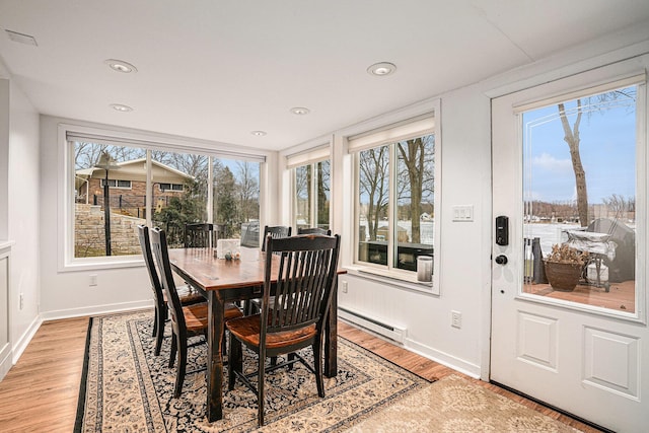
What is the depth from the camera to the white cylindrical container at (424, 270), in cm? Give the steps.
Opposite edges: (424, 255), (424, 282)
Physical size parallel to the image plane ≈ 24.2 cm
Size in the image = 282 - 255 = 27 px
Focal length ≈ 330 px
Depth = focal length × physical size / size in the image = 330 × 24.2 / 27 = 295.8 cm
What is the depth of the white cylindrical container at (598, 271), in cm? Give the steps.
Opposite edges: (597, 261), (597, 285)
Physical size parallel to the image plane ≈ 14.6 cm
Size in the image = 285 - 261 = 24 px
Depth = focal length × physical size / size in the image = 330 × 14.6 / 24 = 200.8 cm
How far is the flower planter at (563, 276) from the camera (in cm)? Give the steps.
Opposite edges: (545, 272), (581, 272)
Physical size parallel to the image plane ≈ 23.5 cm
Size in the image = 581 - 545 = 36 px
Depth = focal length × physical size / size in the image = 330 × 23.5 / 36 = 215.4 cm
